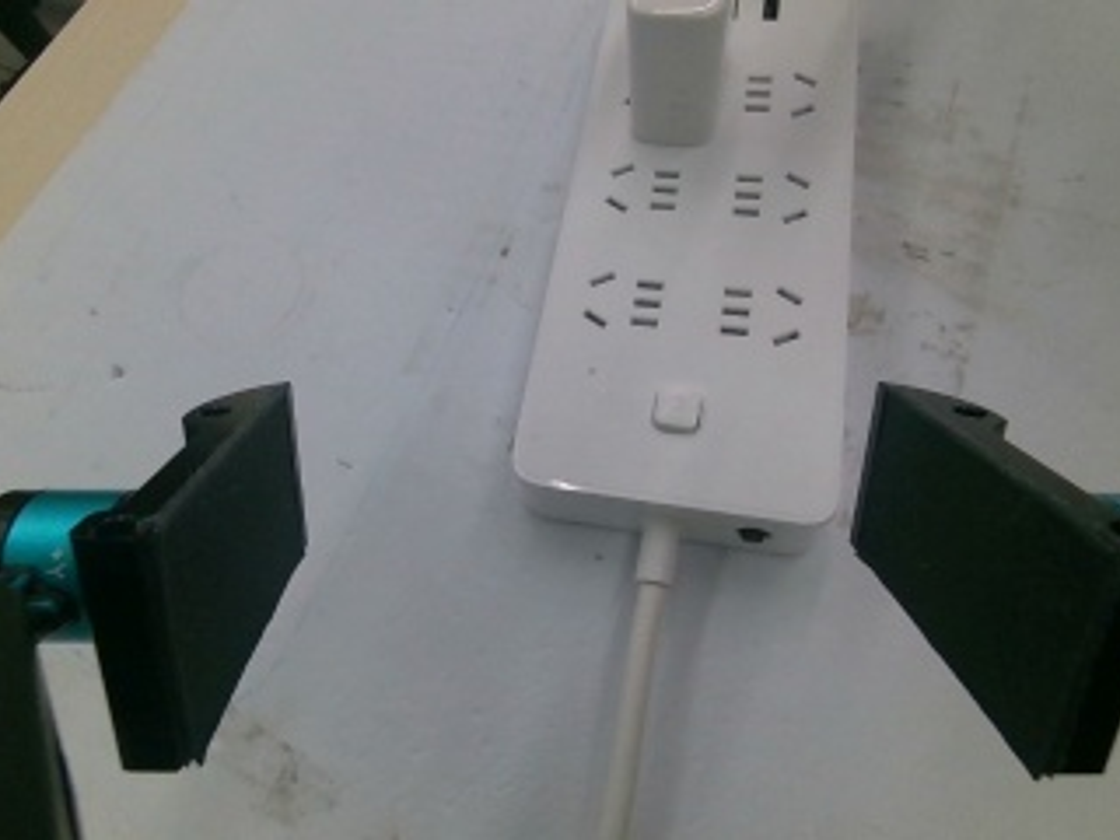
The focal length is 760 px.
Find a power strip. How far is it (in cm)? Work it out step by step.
Position in the image: (677, 428)
Edges: (555, 265), (849, 278)
Size in pixels = sqrt((849 - 555)**2 + (278 - 265)**2) = 294 px
Real size ~ 8.5 cm
Depth = focal length * real size / size in pixels = 760 * 8.5 / 294 = 22.0 cm
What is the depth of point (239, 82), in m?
0.333
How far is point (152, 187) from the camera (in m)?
0.315
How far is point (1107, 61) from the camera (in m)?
0.267
